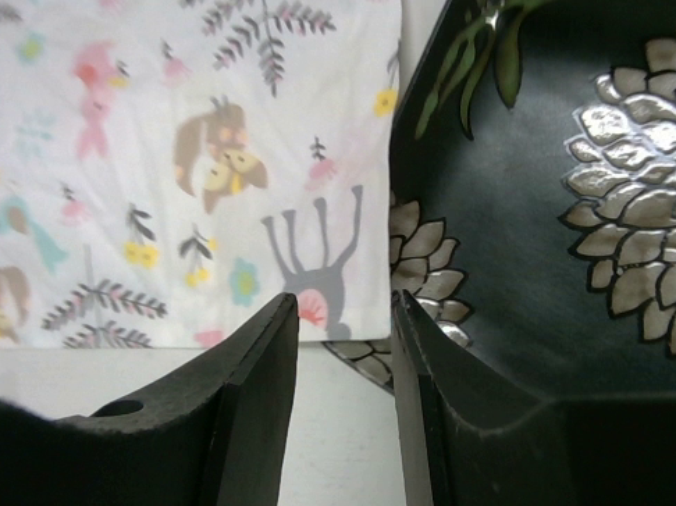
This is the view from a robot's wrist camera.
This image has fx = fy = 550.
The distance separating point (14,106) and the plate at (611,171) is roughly 40 centimetres.
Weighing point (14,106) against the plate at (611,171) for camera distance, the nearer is the plate at (611,171).
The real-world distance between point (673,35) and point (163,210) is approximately 28 centimetres.
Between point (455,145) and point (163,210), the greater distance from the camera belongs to point (163,210).
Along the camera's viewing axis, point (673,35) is 20 centimetres out.
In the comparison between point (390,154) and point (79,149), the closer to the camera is point (390,154).
